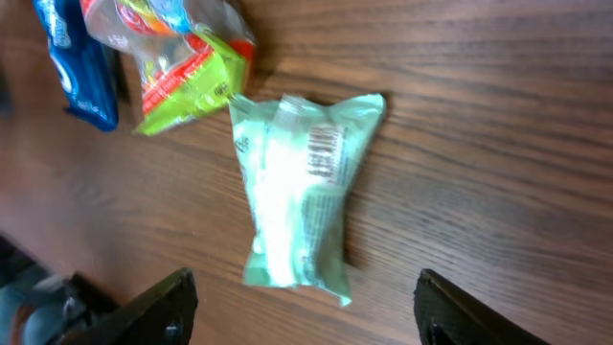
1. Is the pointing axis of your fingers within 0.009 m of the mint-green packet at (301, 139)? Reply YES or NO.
NO
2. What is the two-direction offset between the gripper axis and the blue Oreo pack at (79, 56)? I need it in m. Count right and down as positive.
-0.173, -0.053
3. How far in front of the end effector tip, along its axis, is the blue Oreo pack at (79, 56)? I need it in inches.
7.0
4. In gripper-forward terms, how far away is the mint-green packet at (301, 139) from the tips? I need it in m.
0.073
